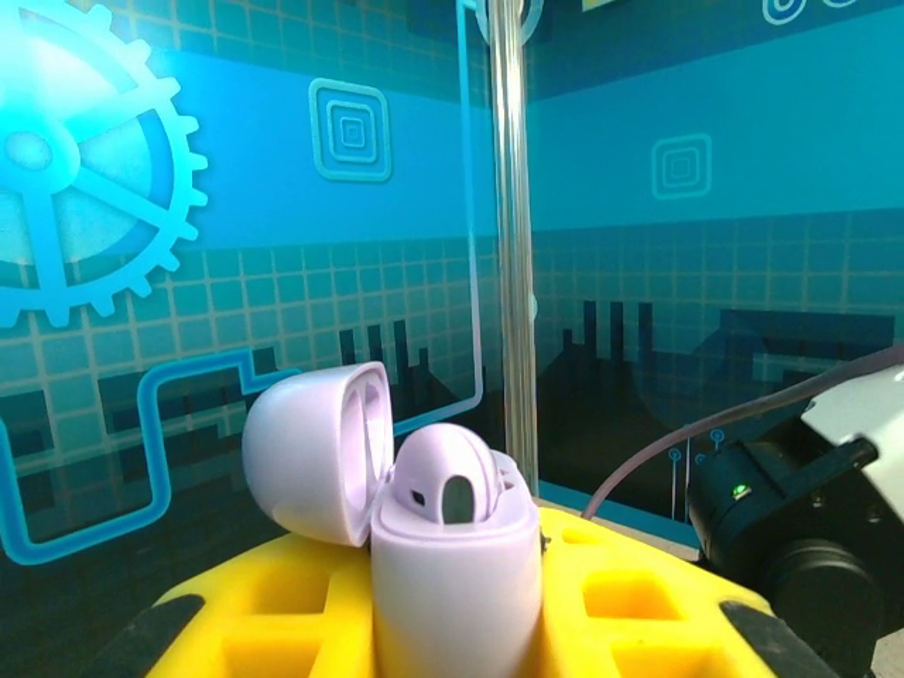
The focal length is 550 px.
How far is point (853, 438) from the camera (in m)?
0.19
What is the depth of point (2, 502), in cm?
45.1
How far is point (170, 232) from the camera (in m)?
0.53
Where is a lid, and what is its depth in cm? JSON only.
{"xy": [318, 430], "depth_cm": 6.4}
